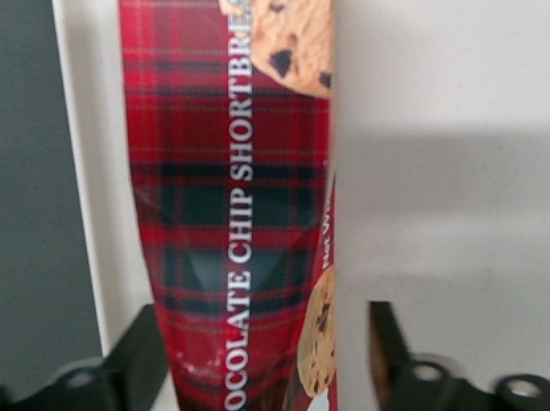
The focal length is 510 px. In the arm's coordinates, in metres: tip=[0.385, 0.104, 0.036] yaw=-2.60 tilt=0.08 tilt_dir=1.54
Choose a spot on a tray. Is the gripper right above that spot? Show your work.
Tray: pixel (534, 199)
Where the gripper would land: (271, 271)
Error right in the image ≈ 0.096 m
Error up in the image ≈ 0.029 m
Image right, in the arm's axes = (cos(yaw), sin(yaw)) = (cos(-2.60), sin(-2.60)) = (-0.857, -0.516)
Image up, in the arm's axes = (-sin(yaw), cos(yaw)) = (0.516, -0.857)
Move = error right × image right + error up × image up = 0.096 × (-0.857, -0.516) + 0.029 × (0.516, -0.857) = (-0.067, -0.074) m
Target = tip + move = (0.385, 0.104) + (-0.067, -0.074) = (0.318, 0.030) m
Length of the move = √((-0.067)² + (-0.074)²) = 0.100 m
Lined up (within 0.02 m)? 0.100 ≥ 0.02, so no
